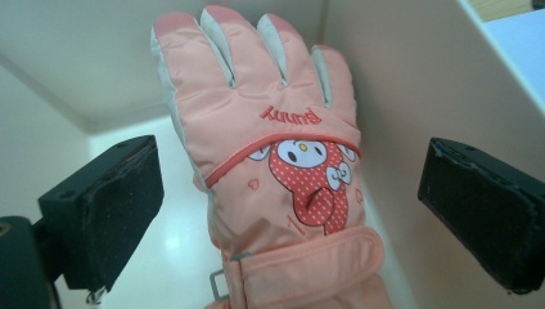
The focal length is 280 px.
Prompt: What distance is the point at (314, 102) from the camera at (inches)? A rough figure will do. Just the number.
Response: 6

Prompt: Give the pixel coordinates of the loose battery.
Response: loose battery not found

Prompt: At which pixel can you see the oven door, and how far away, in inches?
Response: not visible

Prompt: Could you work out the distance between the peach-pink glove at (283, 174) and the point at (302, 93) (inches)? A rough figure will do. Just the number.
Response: 2

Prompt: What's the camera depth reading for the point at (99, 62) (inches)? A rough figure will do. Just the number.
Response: 8

